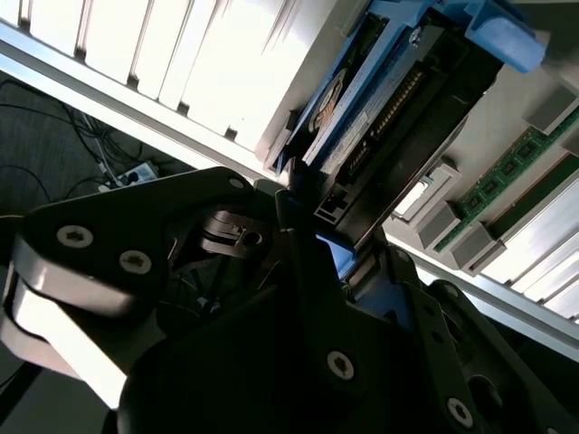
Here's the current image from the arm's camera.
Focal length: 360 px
- Is point 418,72 more distant from the camera than 5.2 centimetres?
- yes
- Point 438,82 and point 469,229: which of them is farther from the lens?
- point 469,229
- Does point 14,298 fall at a range of less than 4 centimetres from the camera?
- no
- What's the straight distance from point 408,181 over to point 438,82 in cm? A rough figure will do. Write numbers in words.
- three centimetres
- Determine the additional camera distance of point 412,212 over point 408,181. (in cm) A rough figure will do. Write numbers in words.
- sixteen centimetres
- Where along the depth axis is point 484,135, counting from the camera in cm? A rough figure will do. Write numbers in words.
- twenty-five centimetres
